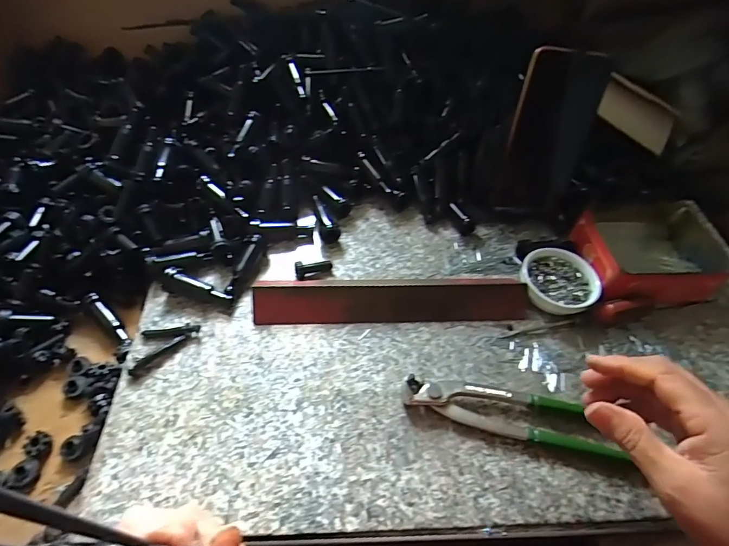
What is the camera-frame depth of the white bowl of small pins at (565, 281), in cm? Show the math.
Opposite edges: (520, 280), (600, 280)
Real span parallel to the image plane ≈ 7.9 cm
Apparent span = 600 - 520 = 80 px
Focal length ≈ 420 px
Depth = focal length * real span / apparent span = 420 * 7.9 / 80 = 41.5 cm
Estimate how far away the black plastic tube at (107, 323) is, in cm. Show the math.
Opposite edges: (86, 295), (130, 344)
Real span parallel to the image plane ≈ 6.2 cm
Apparent span = sqrt((130 - 86)^2 + (344 - 295)^2) = 66 px
Depth = focal length * real span / apparent span = 420 * 6.2 / 66 = 39.5 cm
